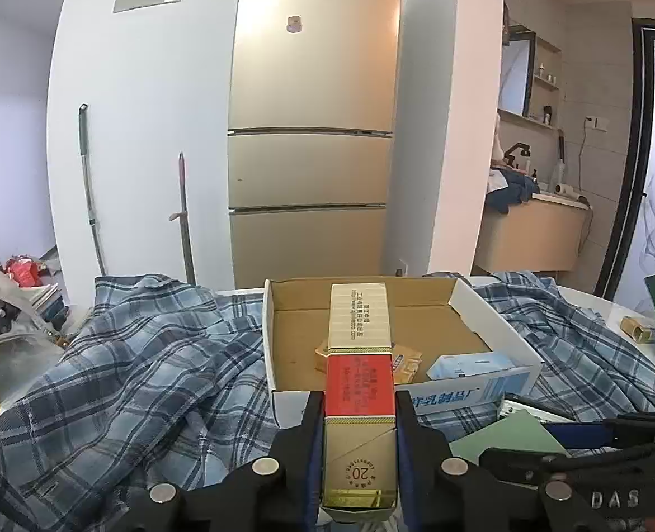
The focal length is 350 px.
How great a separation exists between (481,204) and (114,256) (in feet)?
5.58

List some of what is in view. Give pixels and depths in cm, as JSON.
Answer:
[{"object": "gold-and-red carton", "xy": [359, 381], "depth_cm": 10.9}]

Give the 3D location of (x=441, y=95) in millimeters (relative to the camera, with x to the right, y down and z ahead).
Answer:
(432, -698, 1201)

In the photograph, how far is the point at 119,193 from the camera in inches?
53.45

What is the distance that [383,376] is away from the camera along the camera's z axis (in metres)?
0.11

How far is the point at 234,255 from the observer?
109.9 centimetres

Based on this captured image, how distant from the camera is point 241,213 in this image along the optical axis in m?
1.06

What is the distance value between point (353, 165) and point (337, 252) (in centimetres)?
30.0

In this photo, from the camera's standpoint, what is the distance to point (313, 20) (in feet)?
2.87

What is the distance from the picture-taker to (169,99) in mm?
1280

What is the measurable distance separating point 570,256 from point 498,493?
2.06m

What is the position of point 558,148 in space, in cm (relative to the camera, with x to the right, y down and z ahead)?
(149.1, -84.5, 181.5)

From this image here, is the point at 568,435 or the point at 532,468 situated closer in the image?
the point at 532,468

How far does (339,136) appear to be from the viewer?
41.06 inches

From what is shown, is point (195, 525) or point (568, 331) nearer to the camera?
point (195, 525)

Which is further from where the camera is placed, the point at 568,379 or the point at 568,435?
the point at 568,379

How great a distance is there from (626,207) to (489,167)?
1.03 m

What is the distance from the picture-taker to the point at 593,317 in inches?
14.39
